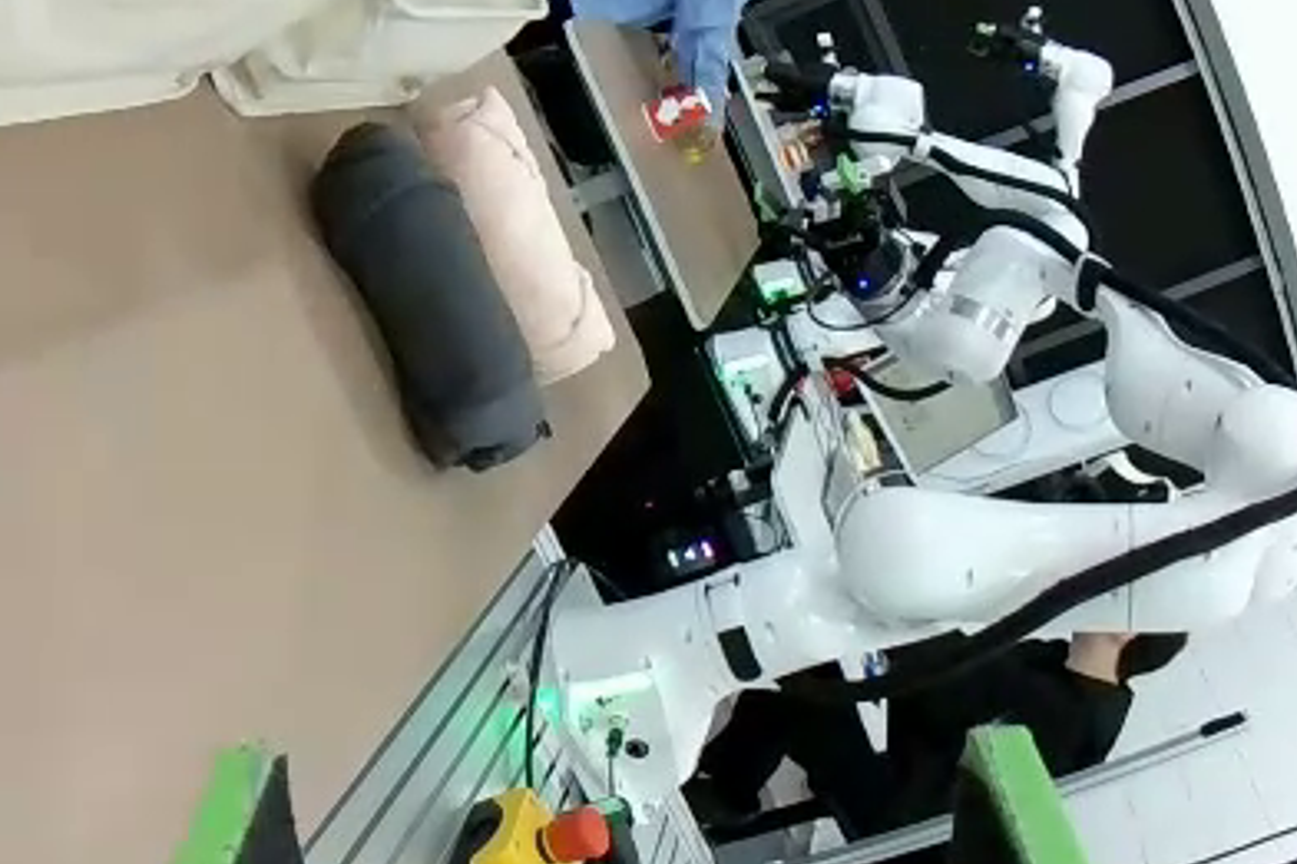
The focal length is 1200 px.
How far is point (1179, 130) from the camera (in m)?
3.835
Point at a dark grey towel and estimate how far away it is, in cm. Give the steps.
Position in the image: (395, 220)
Opposite edges: (351, 130), (504, 461)
Apparent size = √((504 − 351)² + (461 − 130)²) = 365 px
Physical size ≈ 21.2 cm
Depth = focal length × physical size / apparent size = 1200 × 21.2 / 365 = 69.7 cm
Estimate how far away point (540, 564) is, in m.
1.149
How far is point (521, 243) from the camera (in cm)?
84.5
